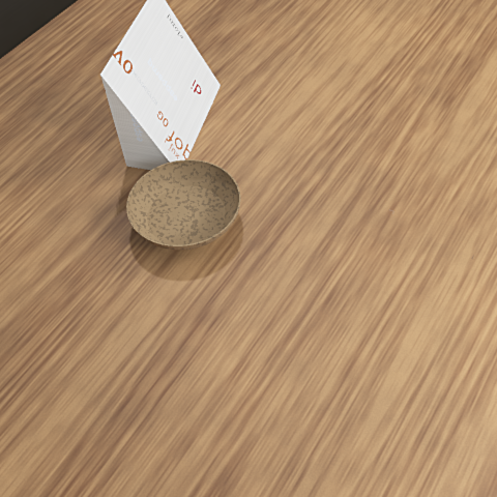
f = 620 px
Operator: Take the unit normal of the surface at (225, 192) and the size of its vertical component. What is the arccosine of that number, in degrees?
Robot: about 45°
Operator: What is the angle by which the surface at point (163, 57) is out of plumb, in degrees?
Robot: about 27°
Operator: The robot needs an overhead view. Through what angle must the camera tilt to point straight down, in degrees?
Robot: about 37°
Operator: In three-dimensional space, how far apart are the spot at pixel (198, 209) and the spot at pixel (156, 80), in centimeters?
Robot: about 12.0 centimetres
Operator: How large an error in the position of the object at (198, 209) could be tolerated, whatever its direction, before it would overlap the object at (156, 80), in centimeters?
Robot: about 1.2 centimetres
